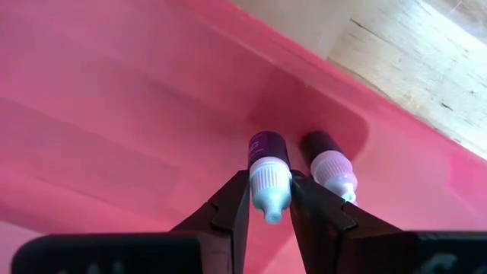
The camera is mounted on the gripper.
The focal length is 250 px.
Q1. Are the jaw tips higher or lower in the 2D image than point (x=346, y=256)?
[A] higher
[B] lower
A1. A

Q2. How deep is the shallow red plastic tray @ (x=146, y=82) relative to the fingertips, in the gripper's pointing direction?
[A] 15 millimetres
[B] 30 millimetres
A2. B

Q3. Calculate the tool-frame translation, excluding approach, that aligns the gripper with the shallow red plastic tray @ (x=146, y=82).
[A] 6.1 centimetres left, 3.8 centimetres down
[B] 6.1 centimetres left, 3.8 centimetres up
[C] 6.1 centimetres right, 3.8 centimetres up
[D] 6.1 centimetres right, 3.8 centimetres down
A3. B

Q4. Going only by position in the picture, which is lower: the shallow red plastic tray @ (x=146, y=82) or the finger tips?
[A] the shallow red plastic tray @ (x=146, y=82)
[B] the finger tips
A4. B

